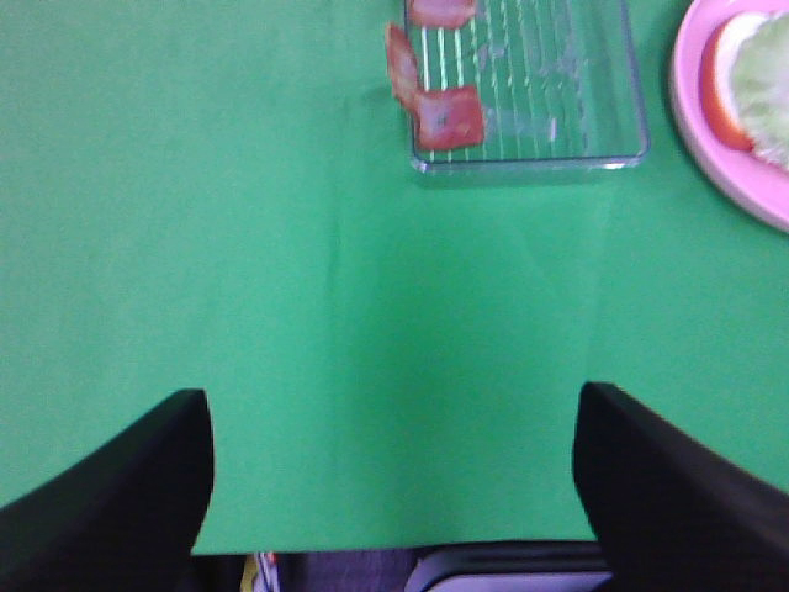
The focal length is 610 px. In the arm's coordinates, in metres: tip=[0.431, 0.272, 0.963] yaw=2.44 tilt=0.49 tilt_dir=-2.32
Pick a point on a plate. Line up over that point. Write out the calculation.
Plate: pixel (752, 181)
Going straight down, the gripper lands at: (372, 373)
Gap right in the picture ≈ 0.233 m
Gap up in the picture ≈ 0.121 m
Picture right, in the arm's axes = (cos(yaw), sin(yaw)) = (cos(2.44), sin(2.44)) = (-0.764, 0.645)
Picture up, in the arm's axes = (-sin(yaw), cos(yaw)) = (-0.645, -0.764)
Move = gap right * picture right + gap up * picture up = 0.233 * (-0.764, 0.645) + 0.121 * (-0.645, -0.764) = (-0.256, 0.058) m
Goal = tip + move = (0.431, 0.272) + (-0.256, 0.058) = (0.175, 0.330) m
Distance to move = sqrt((-0.256)^2 + 0.058^2) = 0.262 m
Lined up before moving (within 0.02 m)? 0.262 >= 0.02, so no
